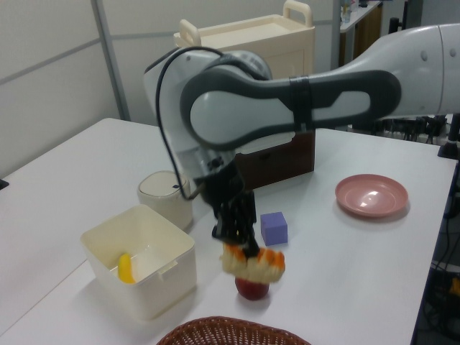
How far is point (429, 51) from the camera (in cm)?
50.7
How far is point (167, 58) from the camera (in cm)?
60.1
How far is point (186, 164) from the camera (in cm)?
66.3
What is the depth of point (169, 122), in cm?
63.2
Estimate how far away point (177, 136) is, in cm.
64.3
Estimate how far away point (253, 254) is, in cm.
74.9
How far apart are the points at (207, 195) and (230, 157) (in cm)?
7.1
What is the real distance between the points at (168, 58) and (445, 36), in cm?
34.7
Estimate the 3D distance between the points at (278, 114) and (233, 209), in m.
0.234
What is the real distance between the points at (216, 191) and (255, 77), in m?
0.197
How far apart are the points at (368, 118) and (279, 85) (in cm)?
11.2
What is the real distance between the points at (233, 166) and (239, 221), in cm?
9.4
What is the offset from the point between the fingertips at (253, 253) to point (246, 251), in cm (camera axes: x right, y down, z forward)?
-1.3, -0.5, -1.5
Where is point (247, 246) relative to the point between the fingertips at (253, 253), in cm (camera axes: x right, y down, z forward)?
-1.1, -1.7, -2.5
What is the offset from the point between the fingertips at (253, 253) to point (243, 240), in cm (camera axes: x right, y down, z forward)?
-1.9, -3.0, -4.7
